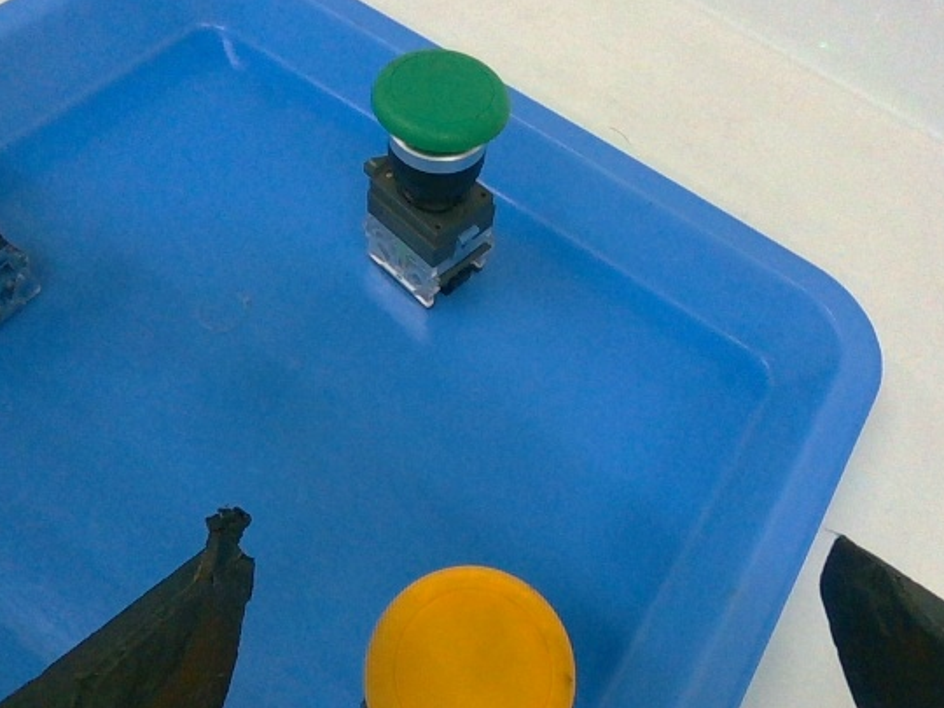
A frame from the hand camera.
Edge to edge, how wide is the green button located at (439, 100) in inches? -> Around 1.4 inches across.
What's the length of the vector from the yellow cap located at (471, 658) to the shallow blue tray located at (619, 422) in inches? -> It's about 5.1 inches.
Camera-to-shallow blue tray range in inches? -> It's about 9.2 inches away.
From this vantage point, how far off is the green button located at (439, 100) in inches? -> It's about 7.4 inches away.
